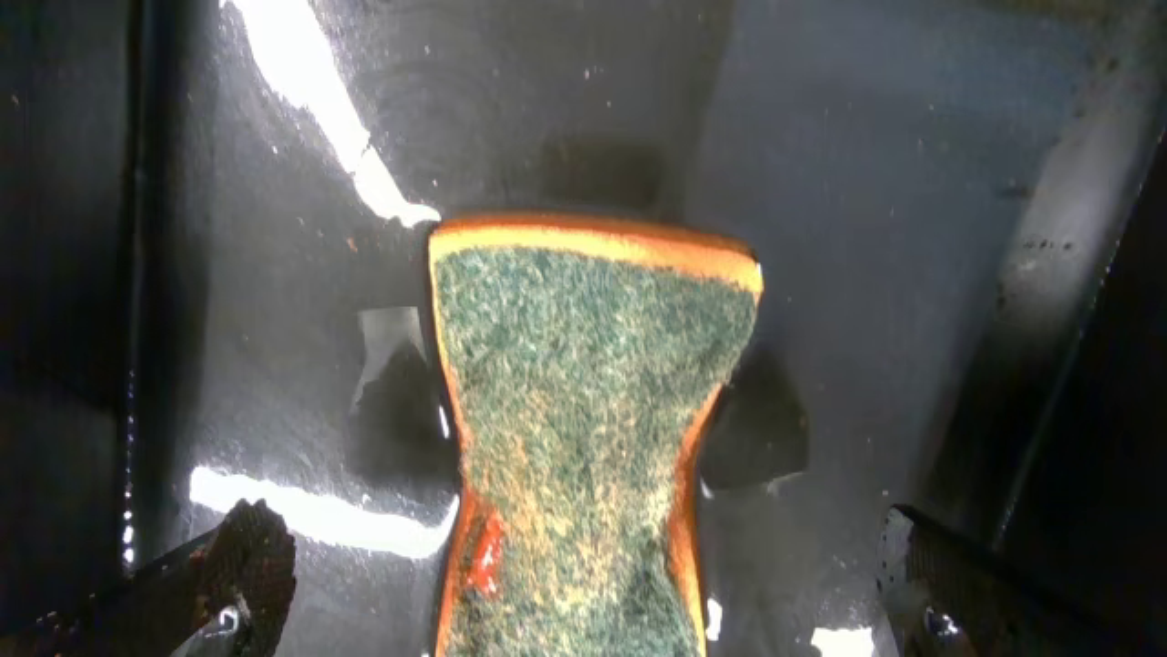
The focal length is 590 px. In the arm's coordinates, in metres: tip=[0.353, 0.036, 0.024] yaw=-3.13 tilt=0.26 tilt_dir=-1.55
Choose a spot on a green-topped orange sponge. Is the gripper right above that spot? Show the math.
Green-topped orange sponge: pixel (584, 438)
Going straight down, the gripper lands at: (580, 523)
Error right in the picture ≈ 0.000 m
Error up in the picture ≈ 0.015 m
Picture right, in the arm's axes = (cos(yaw), sin(yaw)) = (cos(-3.13), sin(-3.13)) = (-1.000, -0.012)
Picture up, in the arm's axes = (-sin(yaw), cos(yaw)) = (0.012, -1.000)
Move = error right × picture right + error up × picture up = 0.000 × (-1.000, -0.012) + 0.015 × (0.012, -1.000) = (0.000, -0.015) m
Target = tip + move = (0.353, 0.036) + (0.000, -0.015) = (0.353, 0.021) m
Distance to move = √(0.000² + (-0.015)²) = 0.015 m
Lined up (within 0.02 m)? 0.015 < 0.02, so yes
